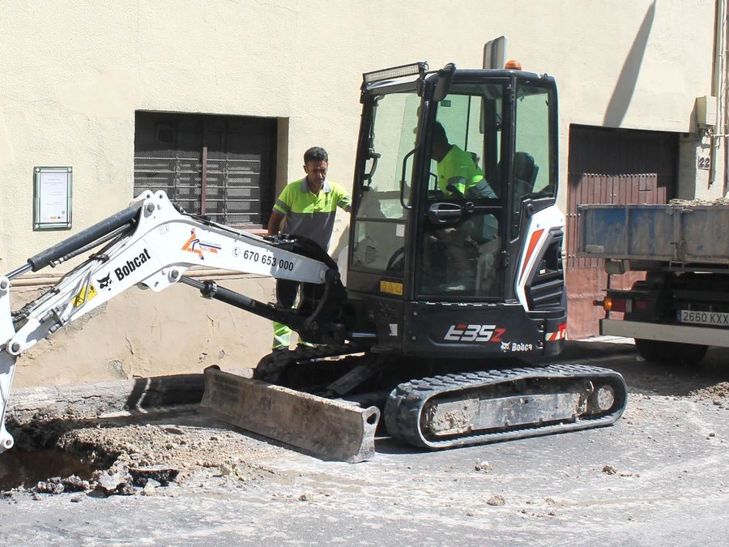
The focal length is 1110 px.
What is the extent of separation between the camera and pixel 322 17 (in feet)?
34.5

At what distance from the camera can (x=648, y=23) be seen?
541 inches

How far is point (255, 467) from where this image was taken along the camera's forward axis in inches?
263

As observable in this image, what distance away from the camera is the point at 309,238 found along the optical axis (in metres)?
8.12

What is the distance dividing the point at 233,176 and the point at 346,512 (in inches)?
196

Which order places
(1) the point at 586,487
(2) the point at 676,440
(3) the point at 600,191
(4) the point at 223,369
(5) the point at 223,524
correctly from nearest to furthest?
(5) the point at 223,524 → (1) the point at 586,487 → (2) the point at 676,440 → (4) the point at 223,369 → (3) the point at 600,191

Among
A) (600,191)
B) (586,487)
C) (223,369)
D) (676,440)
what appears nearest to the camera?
(586,487)

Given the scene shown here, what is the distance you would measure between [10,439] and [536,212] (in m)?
3.76

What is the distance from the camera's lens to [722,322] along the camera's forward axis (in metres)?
10.1

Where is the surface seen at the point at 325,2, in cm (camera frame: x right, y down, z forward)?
(-37, -256, 1051)

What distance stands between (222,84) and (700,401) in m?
4.95

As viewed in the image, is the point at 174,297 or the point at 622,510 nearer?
the point at 622,510

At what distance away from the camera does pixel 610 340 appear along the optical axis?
12937 mm

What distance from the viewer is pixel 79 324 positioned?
30.2 feet

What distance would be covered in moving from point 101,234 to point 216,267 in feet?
2.94

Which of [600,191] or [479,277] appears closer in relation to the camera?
[479,277]

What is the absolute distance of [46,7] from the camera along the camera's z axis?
887 cm

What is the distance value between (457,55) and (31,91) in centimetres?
466

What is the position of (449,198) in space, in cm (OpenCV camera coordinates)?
(57, -49, 737)

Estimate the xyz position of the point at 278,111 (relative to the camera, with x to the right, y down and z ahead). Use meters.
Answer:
(-0.80, -1.50, 10.25)

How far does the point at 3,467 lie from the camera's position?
729 cm

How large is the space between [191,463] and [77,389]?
202 centimetres
